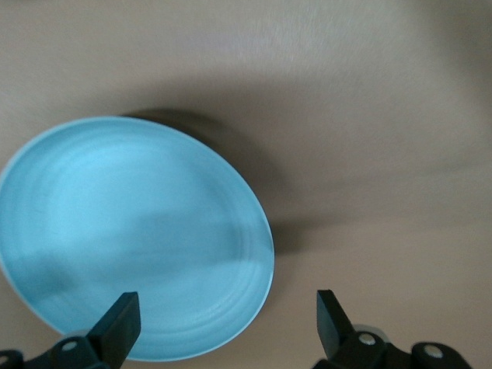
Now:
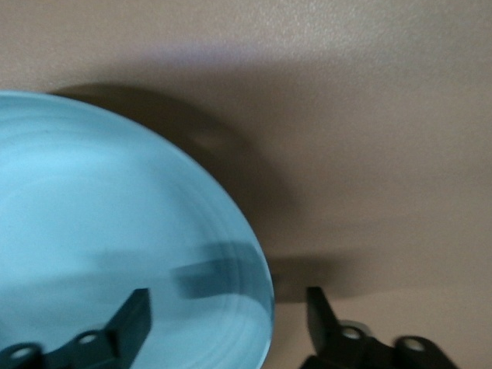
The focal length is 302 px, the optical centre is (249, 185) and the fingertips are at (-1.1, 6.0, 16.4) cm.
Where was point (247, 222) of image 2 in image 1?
[254, 195]
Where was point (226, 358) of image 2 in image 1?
[239, 298]
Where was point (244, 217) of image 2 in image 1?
[252, 192]
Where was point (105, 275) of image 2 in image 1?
[148, 233]
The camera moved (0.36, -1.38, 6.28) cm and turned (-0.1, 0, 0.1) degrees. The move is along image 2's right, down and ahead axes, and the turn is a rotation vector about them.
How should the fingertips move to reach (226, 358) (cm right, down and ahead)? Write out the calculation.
Same point in image 1: (239, 298)
Lens distortion: small
Corrected for the turn = (239, 298) rotated by (0.1, 0, -0.1) degrees = (239, 297)
Parallax in y = 297 - 358 = -61 px
Pixels from centre = 297 - 185 = 112 px
Depth = (focal length * move down - pixels from centre * move ahead) / parallax = (302 * (-1.38) - 112 * 6.28) / (-61) = (-416.76 - 703.36) / (-61) = -1120.12 / (-61) = 18.4 cm
Right of the camera ~ -1.4 cm
Down from the camera ~ 10.7 cm
From the fingertips = (right, down, depth) - fingertips = (-1.4, 10.7, 18.4) - (-1.1, 6.0, 16.4) = (-0.3, 4.7, 2.0) cm
Between the fingers? no
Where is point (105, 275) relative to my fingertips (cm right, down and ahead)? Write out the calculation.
Same point in image 1: (148, 233)
Lens distortion: small
Corrected for the turn = (148, 233) rotated by (0.1, 0, -0.1) degrees = (148, 233)
Parallax in x = 148 - 105 = 43 px
Pixels from centre = 148 - 249 = -101 px
Depth = (focal length * move right - pixels from centre * move ahead) / parallax = (302 * 0.36 - (-101) * 6.28) / 43 = (108.72 - (-634.28)) / 43 = 743 / 43 = 17.3 cm
Right of the camera = (x - centre x) * depth / focal length = (105 - 249) * 17.3 / 302 = -8.2 cm
Down from the camera = (y - centre y) * depth / focal length = (275 - 185) * 17.3 / 302 = 5.2 cm
From the fingertips = (right, down, depth) - fingertips = (-8.2, 5.2, 17.3) - (-1.1, 6.0, 16.4) = (-7.1, -0.8, 0.9) cm
Between the fingers? no
